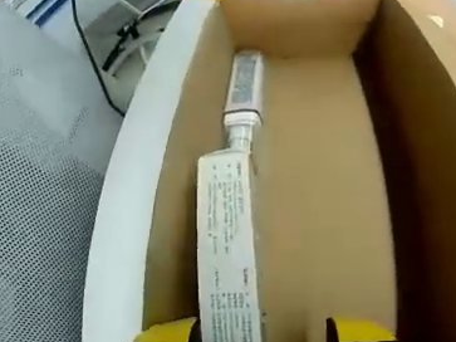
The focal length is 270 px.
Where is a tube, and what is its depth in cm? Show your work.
Position in the image: (245, 86)
Opposite edges: (228, 100), (262, 102)
Size in the image = sqrt((262 - 228)**2 + (102 - 100)**2) = 34 px
True size ~ 2.7 cm
Distance = focal length * true size / size in the image = 270 * 2.7 / 34 = 21.4 cm
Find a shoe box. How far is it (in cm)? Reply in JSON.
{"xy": [361, 196], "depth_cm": 18.2}
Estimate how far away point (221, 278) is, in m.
0.115
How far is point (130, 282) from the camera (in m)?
0.185
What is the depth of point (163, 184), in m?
0.115
